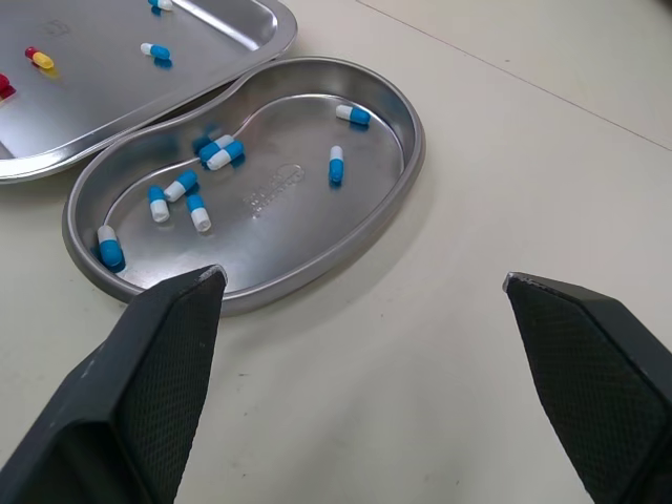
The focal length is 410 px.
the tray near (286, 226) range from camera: 8 inches.
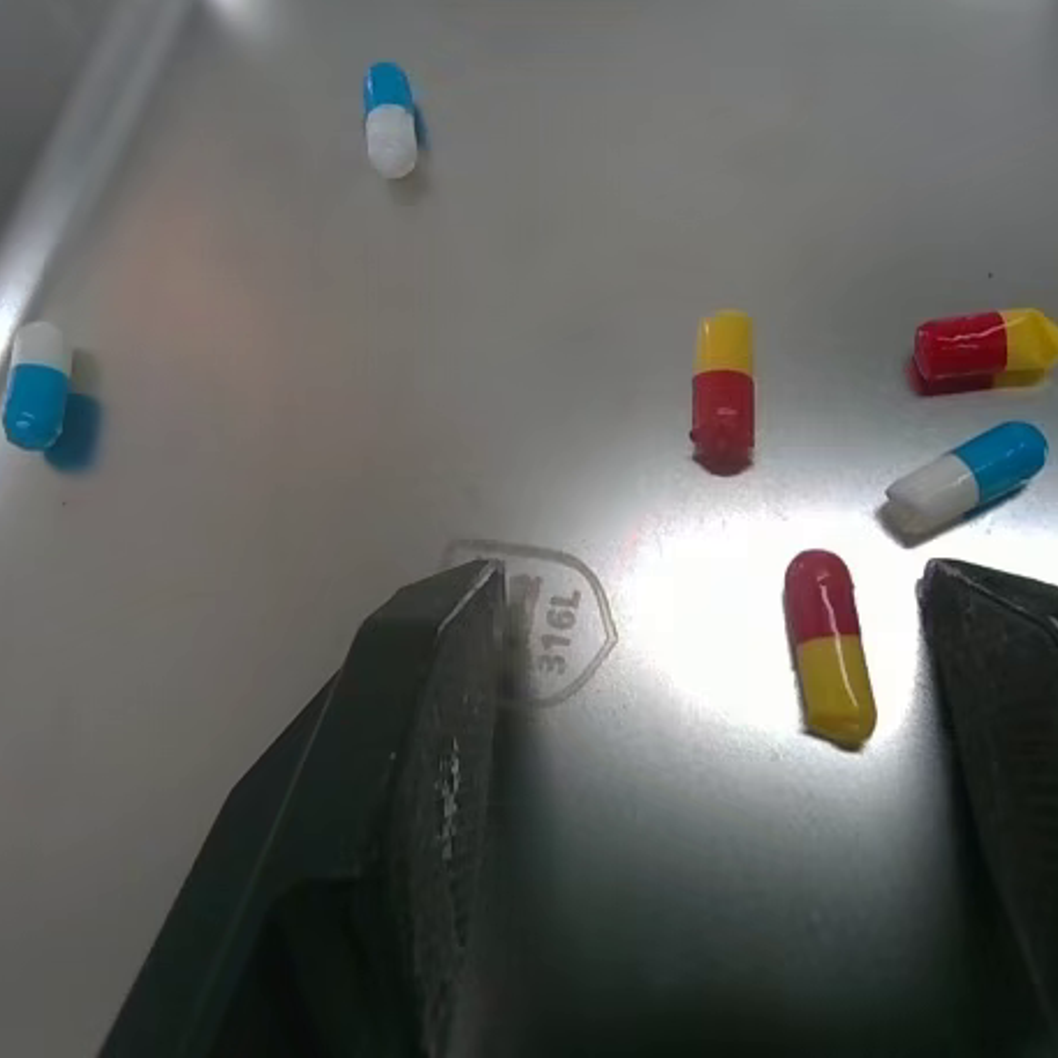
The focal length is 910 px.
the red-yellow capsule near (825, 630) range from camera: 4 inches.
